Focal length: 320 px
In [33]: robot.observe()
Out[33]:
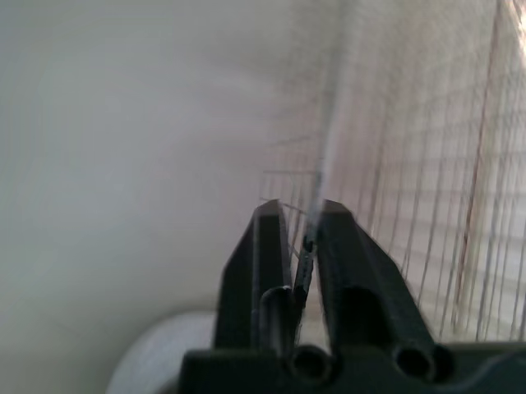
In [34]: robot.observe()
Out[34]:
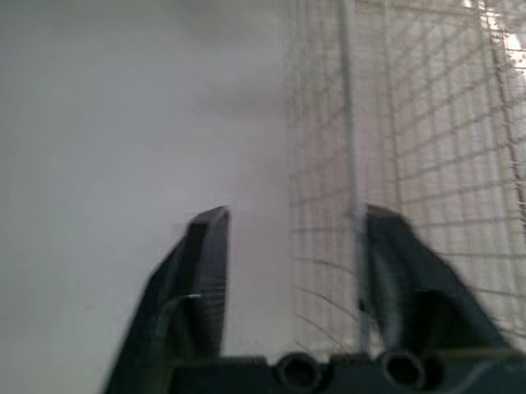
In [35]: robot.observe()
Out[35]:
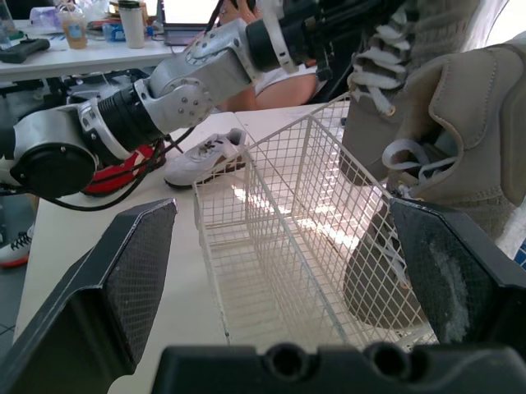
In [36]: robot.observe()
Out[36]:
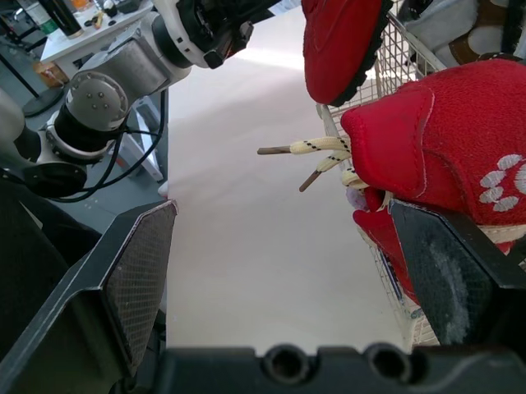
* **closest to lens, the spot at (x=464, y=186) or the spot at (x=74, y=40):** spot at (x=464, y=186)
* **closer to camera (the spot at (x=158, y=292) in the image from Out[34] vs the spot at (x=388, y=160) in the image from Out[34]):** spot at (x=158, y=292) in the image from Out[34]
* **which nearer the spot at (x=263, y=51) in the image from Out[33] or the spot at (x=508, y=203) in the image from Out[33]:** spot at (x=263, y=51) in the image from Out[33]
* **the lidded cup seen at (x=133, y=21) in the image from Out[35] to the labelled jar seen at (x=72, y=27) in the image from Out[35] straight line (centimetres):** 19.9
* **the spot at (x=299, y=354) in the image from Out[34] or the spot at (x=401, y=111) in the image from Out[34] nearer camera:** spot at (x=299, y=354) in the image from Out[34]
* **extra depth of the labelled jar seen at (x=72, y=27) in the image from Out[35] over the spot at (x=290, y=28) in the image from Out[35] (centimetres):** 82.4
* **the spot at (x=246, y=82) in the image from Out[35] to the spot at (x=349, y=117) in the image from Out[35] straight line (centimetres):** 10.2
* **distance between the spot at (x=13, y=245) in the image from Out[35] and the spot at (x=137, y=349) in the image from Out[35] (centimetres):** 136.8
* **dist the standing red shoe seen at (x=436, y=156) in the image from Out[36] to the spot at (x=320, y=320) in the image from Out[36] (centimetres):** 19.9
